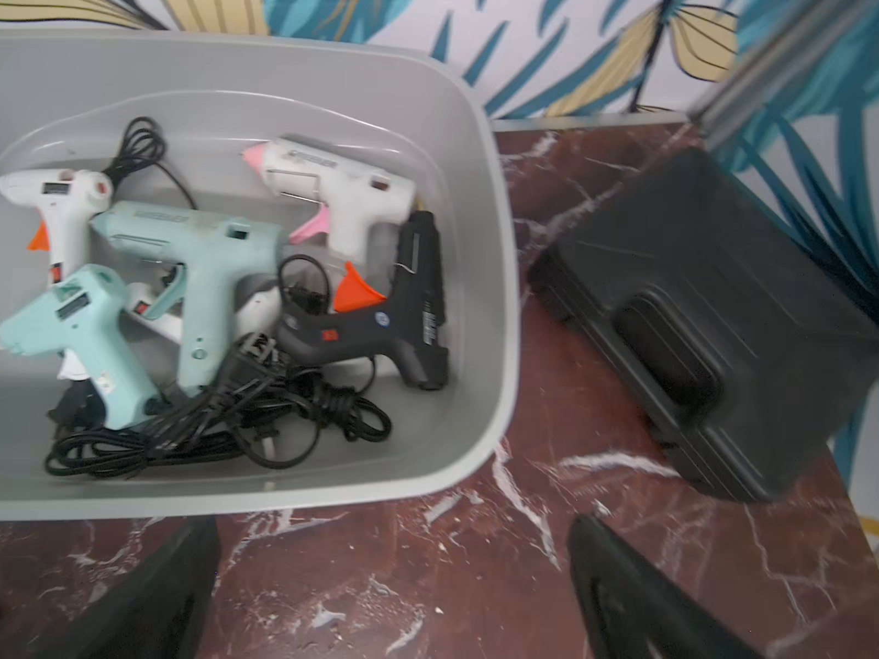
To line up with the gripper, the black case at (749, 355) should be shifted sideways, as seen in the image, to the left.
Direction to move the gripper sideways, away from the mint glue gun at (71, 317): right.
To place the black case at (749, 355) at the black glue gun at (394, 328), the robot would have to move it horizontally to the left in the image.
